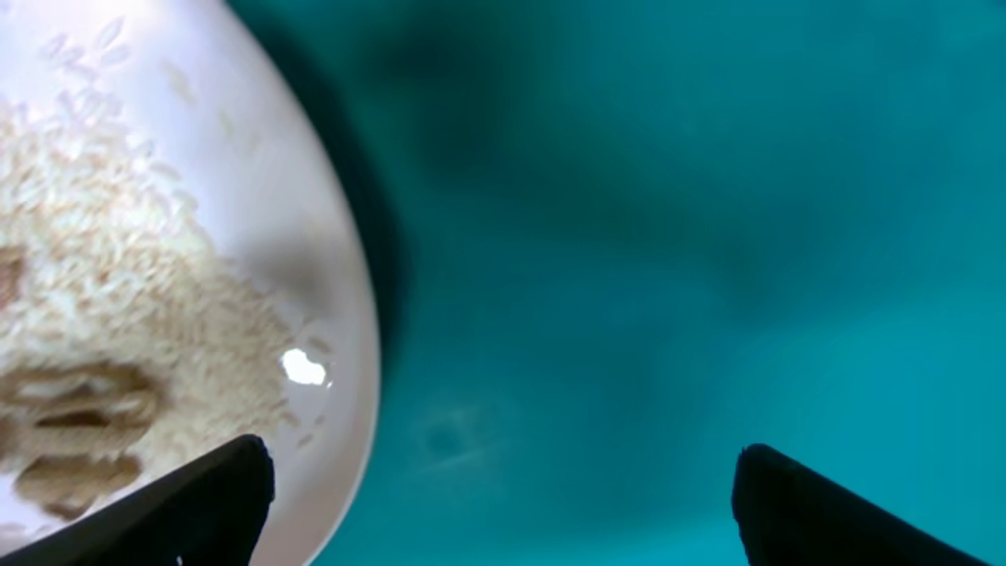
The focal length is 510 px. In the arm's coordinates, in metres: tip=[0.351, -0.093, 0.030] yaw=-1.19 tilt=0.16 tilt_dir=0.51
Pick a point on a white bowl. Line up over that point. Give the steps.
White bowl: pixel (165, 55)
Going straight down, the gripper lands at: (503, 377)
Gap right in the picture: about -0.069 m
Gap up in the picture: about 0.074 m
Picture right, in the arm's axes = (cos(yaw), sin(yaw)) = (cos(-1.19), sin(-1.19)) = (0.372, -0.928)
Picture up, in the arm's axes = (-sin(yaw), cos(yaw)) = (0.928, 0.372)
Move = gap right * picture right + gap up * picture up = -0.069 * (0.372, -0.928) + 0.074 * (0.928, 0.372) = (0.043, 0.092) m
New position = tip + move = (0.351, -0.093) + (0.043, 0.092) = (0.394, -0.001) m
Length of the move = sqrt(0.043^2 + 0.092^2) = 0.102 m
Lined up before the move (within 0.02 m)? 0.102 >= 0.02, so no
